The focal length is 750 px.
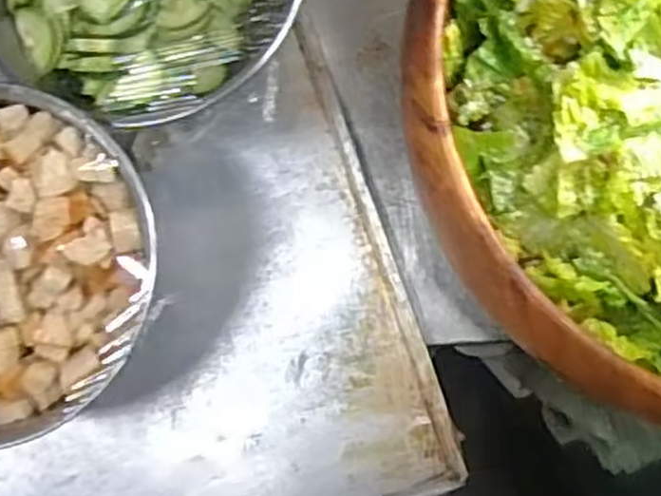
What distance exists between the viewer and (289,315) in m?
0.515

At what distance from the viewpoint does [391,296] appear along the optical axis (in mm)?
501

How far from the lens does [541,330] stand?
369 mm

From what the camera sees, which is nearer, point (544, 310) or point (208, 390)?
point (544, 310)

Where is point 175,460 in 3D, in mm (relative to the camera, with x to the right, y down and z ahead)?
(-98, 135, 521)

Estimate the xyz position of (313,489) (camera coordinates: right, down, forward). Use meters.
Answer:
(-0.008, 0.152, 0.505)

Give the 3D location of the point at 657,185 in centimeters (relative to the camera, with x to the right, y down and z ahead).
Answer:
(18.3, -3.4, 40.0)

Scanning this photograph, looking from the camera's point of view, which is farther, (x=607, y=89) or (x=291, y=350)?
(x=291, y=350)

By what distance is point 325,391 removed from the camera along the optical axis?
0.509 m

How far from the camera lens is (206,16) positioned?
1.610 ft

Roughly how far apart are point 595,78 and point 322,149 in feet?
0.638

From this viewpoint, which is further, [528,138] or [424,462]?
[424,462]

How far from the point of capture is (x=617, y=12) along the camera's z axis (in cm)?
39.8

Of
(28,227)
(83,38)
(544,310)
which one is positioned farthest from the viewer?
(83,38)

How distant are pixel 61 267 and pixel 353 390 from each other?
0.196 metres

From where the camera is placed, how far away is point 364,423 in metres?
0.501

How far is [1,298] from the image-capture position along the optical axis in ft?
1.432

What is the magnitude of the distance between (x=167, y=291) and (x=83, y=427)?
0.099 meters

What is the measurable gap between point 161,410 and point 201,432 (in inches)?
1.19

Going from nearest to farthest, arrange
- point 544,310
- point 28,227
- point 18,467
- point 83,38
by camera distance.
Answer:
1. point 544,310
2. point 28,227
3. point 83,38
4. point 18,467

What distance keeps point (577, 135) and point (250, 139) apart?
0.230 meters

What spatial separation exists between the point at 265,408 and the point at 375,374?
0.250ft

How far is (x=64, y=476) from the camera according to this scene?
526 mm
